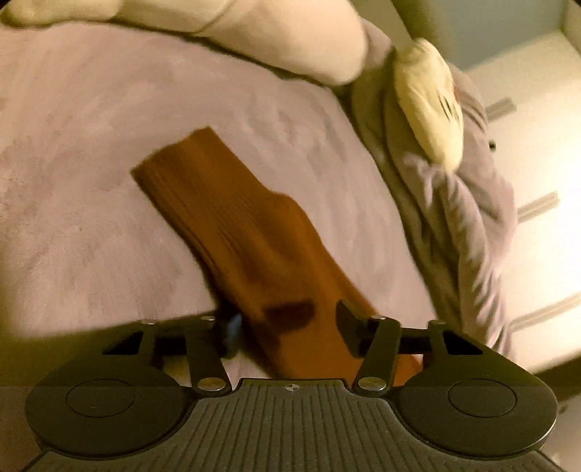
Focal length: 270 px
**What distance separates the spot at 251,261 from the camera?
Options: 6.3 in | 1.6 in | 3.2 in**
6.3 in

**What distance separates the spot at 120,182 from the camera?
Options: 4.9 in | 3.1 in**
4.9 in

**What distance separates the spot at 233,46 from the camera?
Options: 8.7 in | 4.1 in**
8.7 in

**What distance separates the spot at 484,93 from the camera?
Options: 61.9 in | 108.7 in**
61.9 in

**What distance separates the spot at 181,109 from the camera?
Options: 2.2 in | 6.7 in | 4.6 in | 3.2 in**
6.7 in

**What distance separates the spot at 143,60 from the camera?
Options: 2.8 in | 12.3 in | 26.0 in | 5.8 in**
5.8 in

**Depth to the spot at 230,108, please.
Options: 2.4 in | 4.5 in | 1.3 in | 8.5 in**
8.5 in

